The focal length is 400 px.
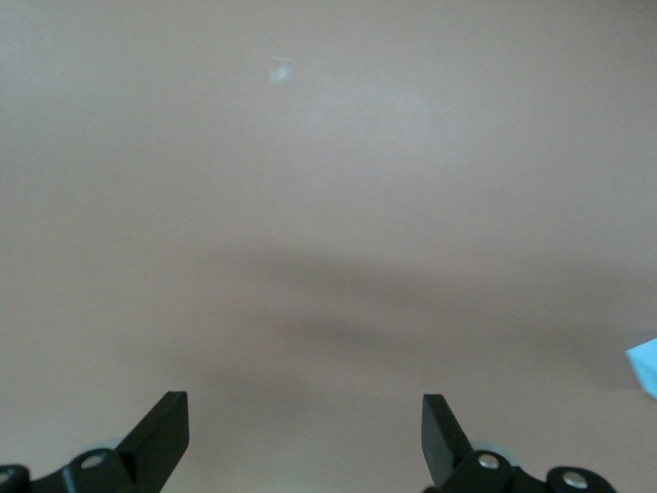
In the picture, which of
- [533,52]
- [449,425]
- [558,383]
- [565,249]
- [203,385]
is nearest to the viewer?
[449,425]

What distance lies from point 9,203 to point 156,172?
21.9 centimetres

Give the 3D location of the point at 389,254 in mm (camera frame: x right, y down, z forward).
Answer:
(73, 4, 506)

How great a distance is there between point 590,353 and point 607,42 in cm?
37.1

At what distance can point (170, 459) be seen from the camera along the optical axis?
0.133 meters

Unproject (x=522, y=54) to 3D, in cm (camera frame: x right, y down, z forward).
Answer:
(21.7, -22.4, 45.0)

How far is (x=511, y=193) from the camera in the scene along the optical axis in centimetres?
47.9

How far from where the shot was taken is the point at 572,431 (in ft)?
1.728

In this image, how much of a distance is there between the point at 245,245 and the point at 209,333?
0.443ft

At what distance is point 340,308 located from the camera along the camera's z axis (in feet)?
1.722

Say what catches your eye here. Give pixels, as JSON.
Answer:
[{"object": "blue block", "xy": [644, 365]}]

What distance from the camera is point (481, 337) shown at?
0.515 m

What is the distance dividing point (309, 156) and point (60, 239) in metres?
0.364

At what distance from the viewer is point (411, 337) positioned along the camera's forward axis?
0.523 meters

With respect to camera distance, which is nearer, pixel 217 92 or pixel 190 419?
pixel 217 92

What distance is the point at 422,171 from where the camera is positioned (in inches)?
19.04

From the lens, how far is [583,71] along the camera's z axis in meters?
0.448
